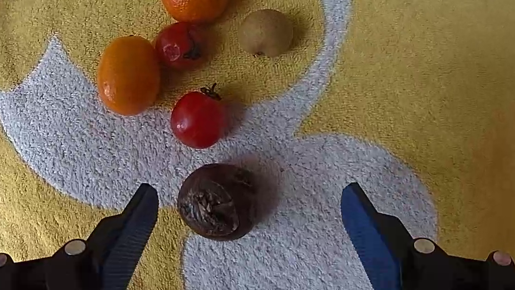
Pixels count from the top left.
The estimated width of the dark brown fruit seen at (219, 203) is 4.2 centimeters.
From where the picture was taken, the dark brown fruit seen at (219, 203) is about 13.5 centimeters away.
